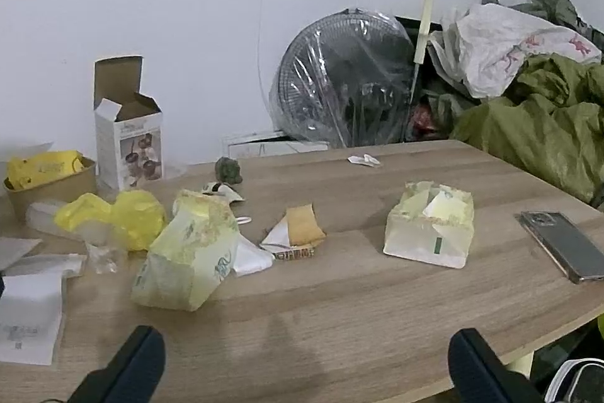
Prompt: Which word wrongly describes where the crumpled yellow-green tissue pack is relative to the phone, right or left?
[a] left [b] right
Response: [b] right

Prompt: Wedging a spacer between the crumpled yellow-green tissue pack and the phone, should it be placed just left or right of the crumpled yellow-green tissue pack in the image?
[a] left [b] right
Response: [b] right

